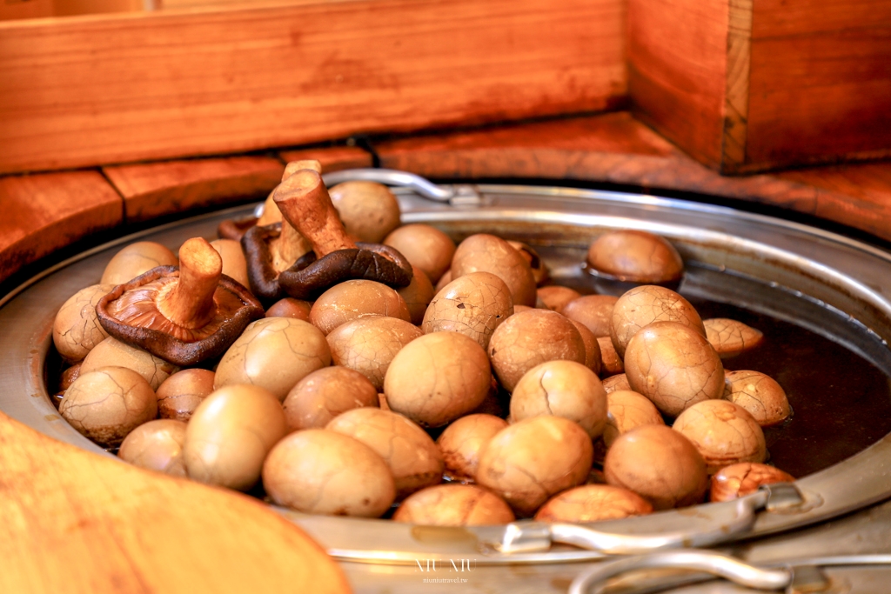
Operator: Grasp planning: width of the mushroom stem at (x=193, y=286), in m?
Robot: 0.019 meters.
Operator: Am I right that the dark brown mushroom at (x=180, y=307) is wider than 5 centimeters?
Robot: Yes.
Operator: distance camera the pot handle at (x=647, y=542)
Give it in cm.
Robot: 50.1 centimeters.
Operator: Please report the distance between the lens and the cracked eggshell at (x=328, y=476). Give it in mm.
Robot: 532 millimeters.
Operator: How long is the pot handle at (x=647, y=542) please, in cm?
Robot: 11.4 centimeters.
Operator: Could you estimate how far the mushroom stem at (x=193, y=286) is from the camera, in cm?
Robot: 63.5 centimeters.
